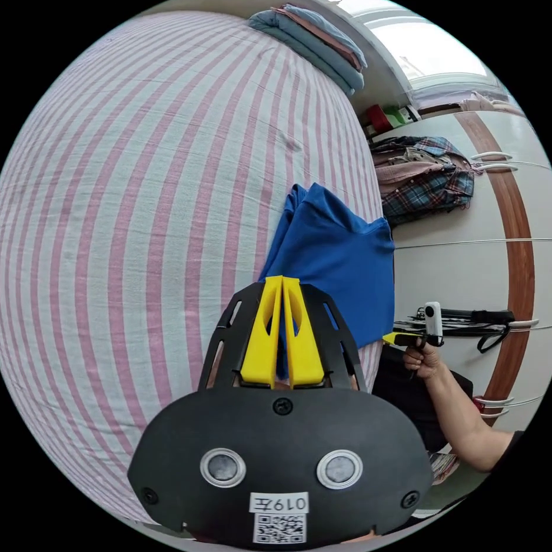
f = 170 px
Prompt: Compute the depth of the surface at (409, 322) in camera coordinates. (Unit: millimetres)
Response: Approximately 847 mm.

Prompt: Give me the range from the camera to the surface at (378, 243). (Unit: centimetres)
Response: Approximately 31.0 cm.

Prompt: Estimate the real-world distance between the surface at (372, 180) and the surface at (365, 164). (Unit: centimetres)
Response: Approximately 4.6 cm.

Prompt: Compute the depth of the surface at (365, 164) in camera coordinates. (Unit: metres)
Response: Approximately 0.327 m.

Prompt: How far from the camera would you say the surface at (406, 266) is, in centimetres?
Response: Approximately 90.3 cm.

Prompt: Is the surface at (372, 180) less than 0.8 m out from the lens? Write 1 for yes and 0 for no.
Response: 1

